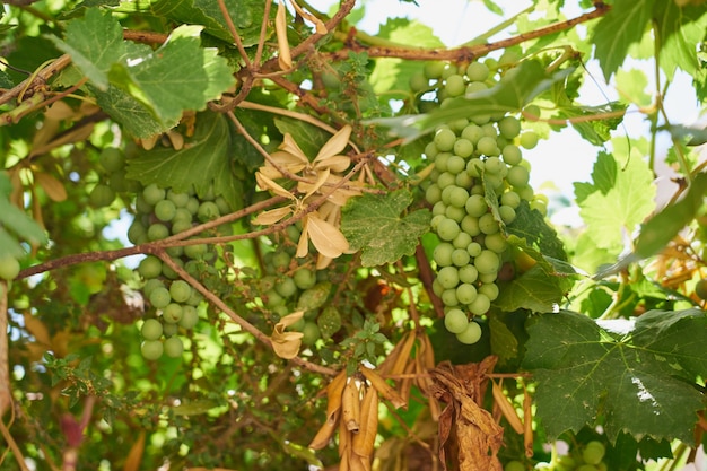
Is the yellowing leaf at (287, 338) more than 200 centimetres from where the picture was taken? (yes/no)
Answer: no
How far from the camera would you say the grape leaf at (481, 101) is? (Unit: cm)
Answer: 72.8 centimetres
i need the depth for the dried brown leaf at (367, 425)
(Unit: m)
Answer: 0.833 metres
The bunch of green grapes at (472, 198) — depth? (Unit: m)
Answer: 0.819 metres
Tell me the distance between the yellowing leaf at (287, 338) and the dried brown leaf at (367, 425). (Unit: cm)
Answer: 8.4 centimetres
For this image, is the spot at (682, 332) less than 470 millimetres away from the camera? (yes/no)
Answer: no
